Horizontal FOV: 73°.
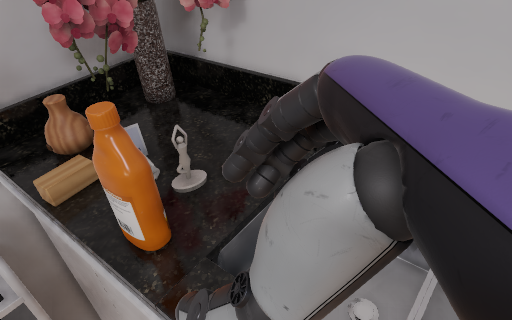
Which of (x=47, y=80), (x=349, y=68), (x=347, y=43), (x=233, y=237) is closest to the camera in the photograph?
(x=349, y=68)

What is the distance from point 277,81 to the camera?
2.921ft

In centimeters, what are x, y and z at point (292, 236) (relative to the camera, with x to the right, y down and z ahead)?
(1.4, 3.0, 13.6)

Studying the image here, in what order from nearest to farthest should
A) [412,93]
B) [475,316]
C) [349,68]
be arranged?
[475,316] → [412,93] → [349,68]

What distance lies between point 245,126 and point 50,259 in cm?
78.5

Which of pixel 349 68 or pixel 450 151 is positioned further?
pixel 349 68

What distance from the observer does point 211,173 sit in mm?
743

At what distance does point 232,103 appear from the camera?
1.00 meters

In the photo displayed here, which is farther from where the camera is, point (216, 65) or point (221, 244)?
point (216, 65)

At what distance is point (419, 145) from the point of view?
11.3 cm

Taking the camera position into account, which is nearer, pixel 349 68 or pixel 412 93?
pixel 412 93

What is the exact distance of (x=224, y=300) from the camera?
18.3 cm

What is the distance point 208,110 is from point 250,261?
452 millimetres

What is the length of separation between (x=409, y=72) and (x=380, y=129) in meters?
0.04

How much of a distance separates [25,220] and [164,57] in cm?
62.2

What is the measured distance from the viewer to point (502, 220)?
8.3 cm

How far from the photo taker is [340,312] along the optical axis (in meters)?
0.64

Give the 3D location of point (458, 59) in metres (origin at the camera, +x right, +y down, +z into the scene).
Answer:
(0.363, -0.180, 0.624)

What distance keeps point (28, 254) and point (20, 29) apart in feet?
2.13

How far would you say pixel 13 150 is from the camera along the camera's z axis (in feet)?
2.87

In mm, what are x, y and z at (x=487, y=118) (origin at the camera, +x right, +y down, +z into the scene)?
(69, -12, 104)

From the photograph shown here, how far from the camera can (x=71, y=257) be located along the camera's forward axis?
1001mm

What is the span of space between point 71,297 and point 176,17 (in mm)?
1019
